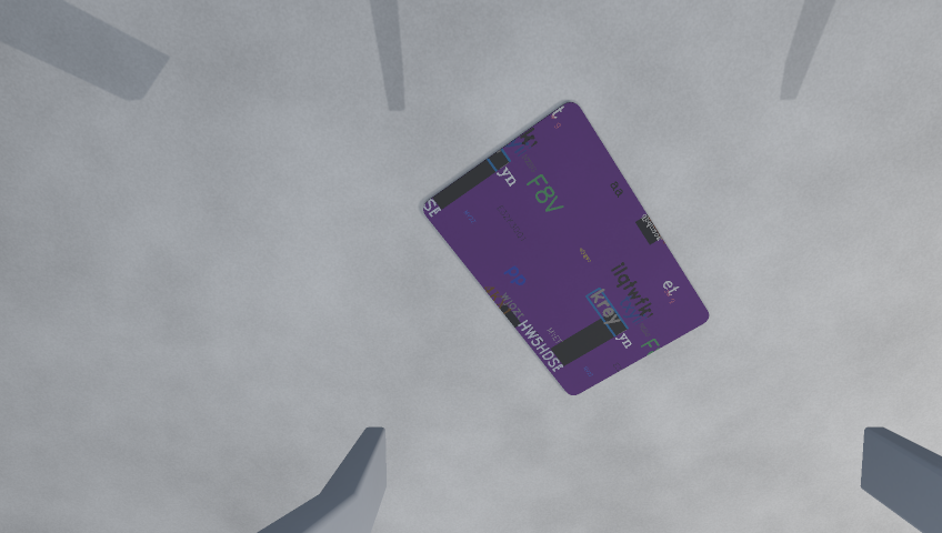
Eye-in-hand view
how much distance between gripper fingers and the card near (x=568, y=251)
No need to be exact. Reply in plain English.
roughly 78 millimeters
Estimate the left/right move needed to align the gripper with point (x=815, y=4). No need to be exact. Reply in plain English.
My estimate is 60 millimeters right.
Figure out whether point (x=712, y=449) lies left or right of the hand. Reply in plain English.
That's right.
How far to go forward till I'm level with point (x=712, y=449)? No need to be exact. Reply in plain English.
Approx. 97 millimeters.
To center the gripper's aim on point (x=815, y=4), which vertical direction in the camera picture? Reply in plain English.
Should be up.
On the wrist camera, does the arm need to shift up or down to be pointed dead at point (x=10, y=279)? Reply in plain English.
Needs to go up.
Distance the end effector must still advance to draw even with point (x=815, y=4)? No need to be exact. Reply in plain English.
Approx. 51 millimeters.
